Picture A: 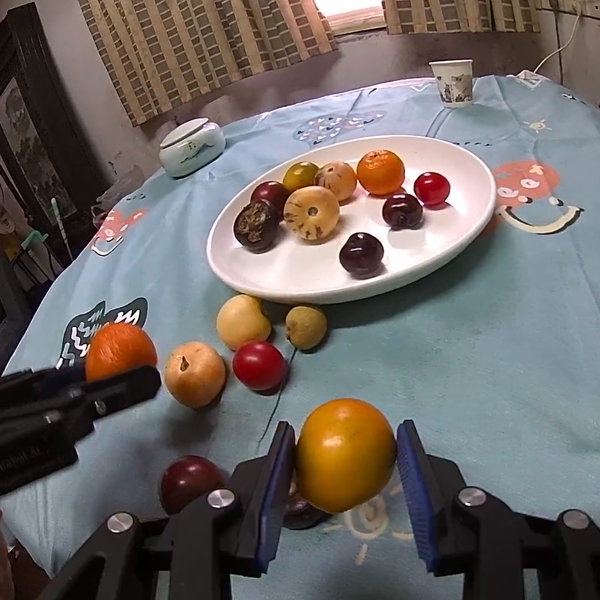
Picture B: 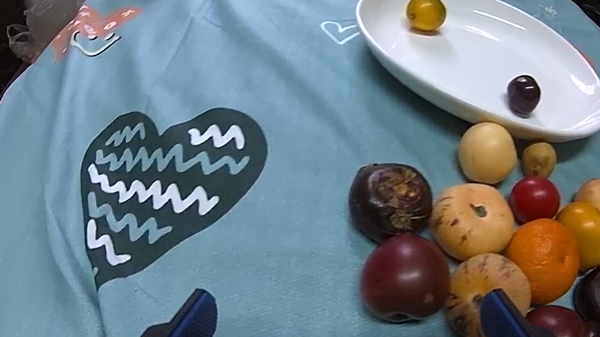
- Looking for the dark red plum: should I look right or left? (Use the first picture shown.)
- left
